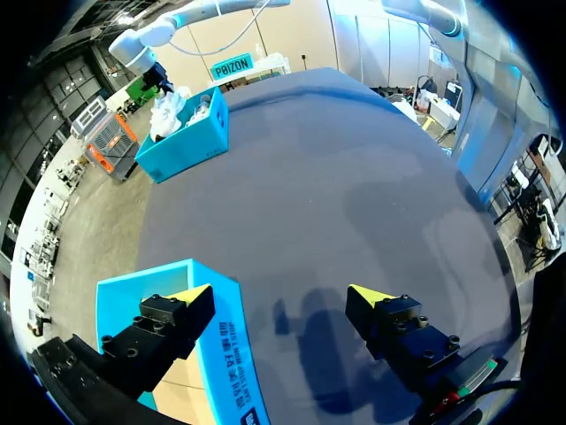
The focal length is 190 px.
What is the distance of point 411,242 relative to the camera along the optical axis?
0.965 feet

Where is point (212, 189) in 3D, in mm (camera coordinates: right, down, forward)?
(-184, -73, 476)

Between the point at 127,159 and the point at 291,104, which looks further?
the point at 127,159

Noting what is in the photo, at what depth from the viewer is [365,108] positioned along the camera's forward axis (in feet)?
1.772

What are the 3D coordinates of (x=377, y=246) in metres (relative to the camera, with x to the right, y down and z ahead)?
(0.176, 0.054, 0.309)

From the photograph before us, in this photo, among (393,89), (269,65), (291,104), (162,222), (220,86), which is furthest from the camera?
(393,89)

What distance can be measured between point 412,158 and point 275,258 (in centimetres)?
42.8

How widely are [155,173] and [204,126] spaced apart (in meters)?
0.258

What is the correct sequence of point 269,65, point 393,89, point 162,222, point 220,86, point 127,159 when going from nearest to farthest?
1. point 162,222
2. point 269,65
3. point 220,86
4. point 393,89
5. point 127,159

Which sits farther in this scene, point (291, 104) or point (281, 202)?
point (291, 104)

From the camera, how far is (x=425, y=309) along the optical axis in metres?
0.225

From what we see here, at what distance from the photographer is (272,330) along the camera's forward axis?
0.275m

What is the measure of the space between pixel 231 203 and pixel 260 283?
8.17 inches

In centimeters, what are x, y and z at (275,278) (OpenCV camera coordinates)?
(-1.0, 11.0, 32.4)

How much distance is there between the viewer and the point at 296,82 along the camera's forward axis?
0.771 m

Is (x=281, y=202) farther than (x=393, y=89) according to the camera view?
No

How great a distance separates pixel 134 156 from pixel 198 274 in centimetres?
347.9

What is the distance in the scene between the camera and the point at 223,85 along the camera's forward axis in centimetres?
148.2

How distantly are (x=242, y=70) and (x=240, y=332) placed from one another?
1968 mm

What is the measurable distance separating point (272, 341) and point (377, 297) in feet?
0.830

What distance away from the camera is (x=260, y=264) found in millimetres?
344

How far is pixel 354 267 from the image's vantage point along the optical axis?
0.301 metres

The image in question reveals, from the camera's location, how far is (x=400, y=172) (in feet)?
1.237
